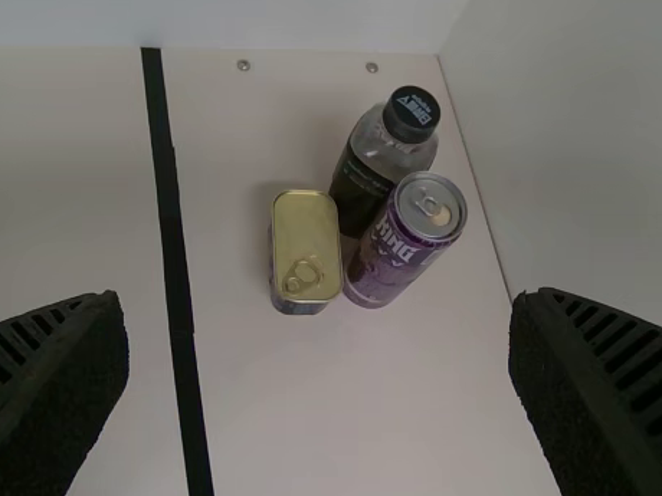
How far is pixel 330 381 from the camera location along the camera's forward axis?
47.8 cm

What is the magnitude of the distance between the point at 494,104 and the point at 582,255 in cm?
18.5

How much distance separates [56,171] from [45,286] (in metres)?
0.105

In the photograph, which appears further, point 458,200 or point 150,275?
point 150,275

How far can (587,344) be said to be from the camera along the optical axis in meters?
0.086

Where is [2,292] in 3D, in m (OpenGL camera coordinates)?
(-0.256, -0.035, -0.449)

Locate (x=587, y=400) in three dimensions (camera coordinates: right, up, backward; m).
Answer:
(0.035, -0.021, -0.074)

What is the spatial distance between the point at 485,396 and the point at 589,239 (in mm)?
167

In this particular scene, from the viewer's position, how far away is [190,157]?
534mm

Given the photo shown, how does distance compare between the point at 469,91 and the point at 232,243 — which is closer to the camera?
the point at 232,243

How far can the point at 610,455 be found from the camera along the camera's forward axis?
0.067 meters

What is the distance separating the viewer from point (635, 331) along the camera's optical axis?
0.278 ft

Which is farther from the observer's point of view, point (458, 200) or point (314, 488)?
point (314, 488)

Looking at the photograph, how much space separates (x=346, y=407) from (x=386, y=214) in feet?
0.579

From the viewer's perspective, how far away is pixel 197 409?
44.6 centimetres

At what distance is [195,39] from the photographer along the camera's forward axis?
1.885 ft

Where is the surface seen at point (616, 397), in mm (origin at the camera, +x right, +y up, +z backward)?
(39, -20, -74)

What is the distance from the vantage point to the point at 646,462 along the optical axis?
64 millimetres

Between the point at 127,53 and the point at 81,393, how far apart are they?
538mm

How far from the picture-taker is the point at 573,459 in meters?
0.078

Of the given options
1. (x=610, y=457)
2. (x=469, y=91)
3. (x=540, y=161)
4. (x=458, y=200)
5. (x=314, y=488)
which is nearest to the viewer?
(x=610, y=457)

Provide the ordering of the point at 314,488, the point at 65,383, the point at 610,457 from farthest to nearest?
1. the point at 314,488
2. the point at 65,383
3. the point at 610,457

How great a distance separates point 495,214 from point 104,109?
0.389m
